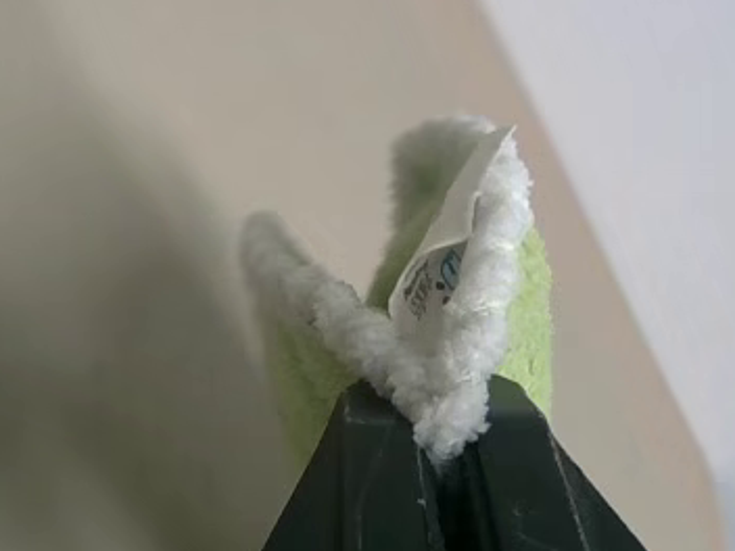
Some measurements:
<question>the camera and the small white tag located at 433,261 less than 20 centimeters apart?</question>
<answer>Yes.</answer>
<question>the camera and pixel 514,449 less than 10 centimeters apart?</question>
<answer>Yes.</answer>
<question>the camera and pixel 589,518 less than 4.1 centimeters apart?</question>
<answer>No.</answer>
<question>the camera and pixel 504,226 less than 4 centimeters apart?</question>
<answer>No.</answer>
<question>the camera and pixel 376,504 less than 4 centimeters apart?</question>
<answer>No.</answer>
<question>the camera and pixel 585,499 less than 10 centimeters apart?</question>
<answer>Yes.</answer>
